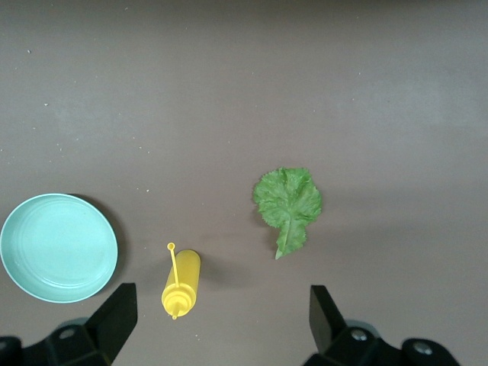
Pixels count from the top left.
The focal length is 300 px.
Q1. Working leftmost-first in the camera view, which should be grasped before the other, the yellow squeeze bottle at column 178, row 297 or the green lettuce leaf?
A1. The yellow squeeze bottle

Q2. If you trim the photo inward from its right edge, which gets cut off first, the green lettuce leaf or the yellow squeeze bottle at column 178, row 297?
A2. The green lettuce leaf

